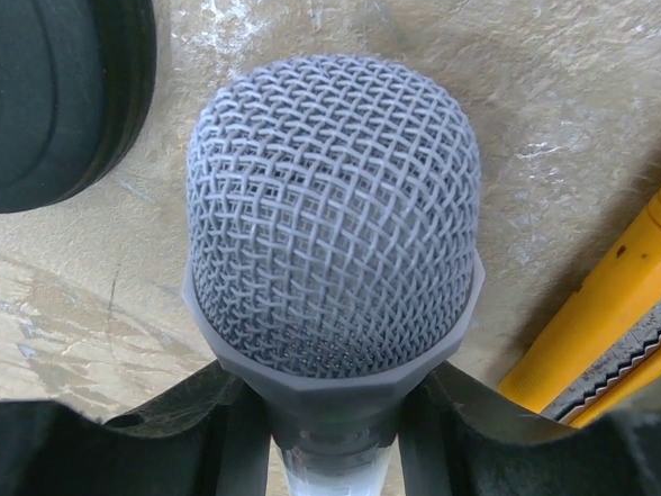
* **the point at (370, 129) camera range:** 7.0 centimetres
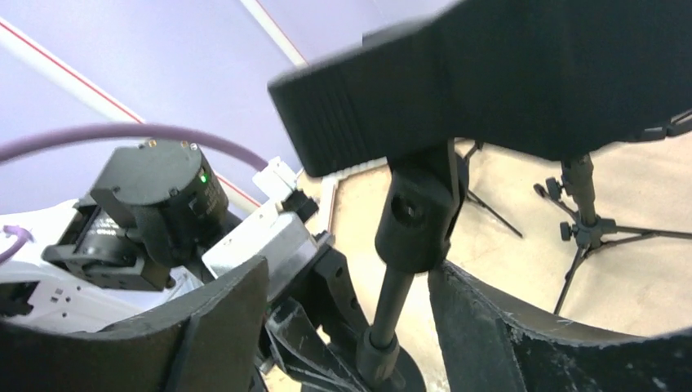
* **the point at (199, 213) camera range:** 22.0 centimetres
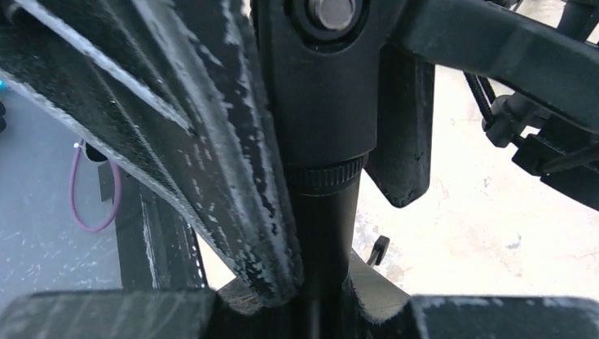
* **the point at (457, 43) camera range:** 6.6 centimetres
